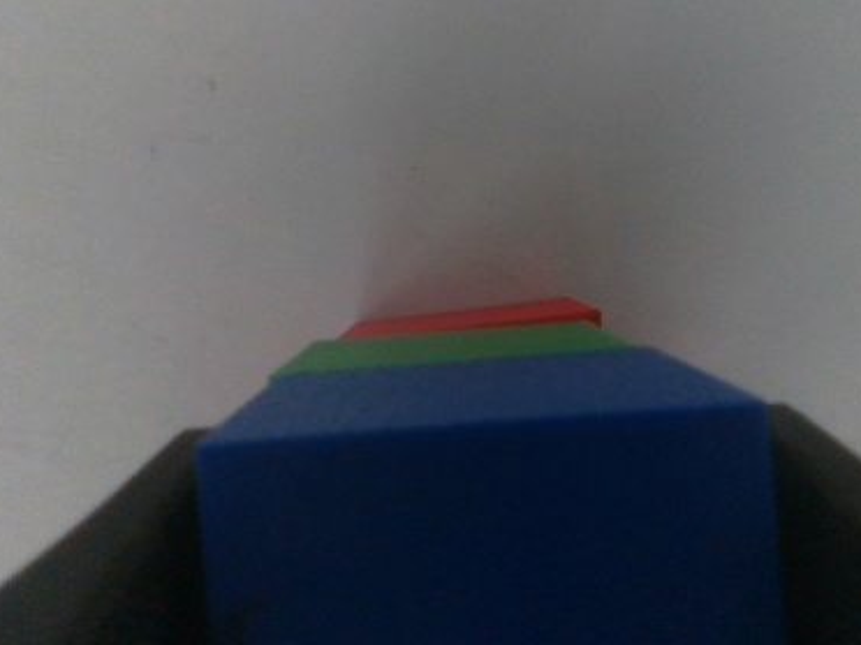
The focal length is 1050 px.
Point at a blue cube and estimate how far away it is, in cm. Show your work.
Location: (498, 502)
Endpoints: (200, 497), (771, 497)
Size in pixels = 771 − 200 = 571 px
Real size ≈ 5.6 cm
Distance = focal length × real size / size in pixels = 1050 × 5.6 / 571 = 10.3 cm
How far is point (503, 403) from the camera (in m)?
0.116
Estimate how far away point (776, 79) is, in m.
0.244
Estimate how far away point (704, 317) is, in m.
0.242
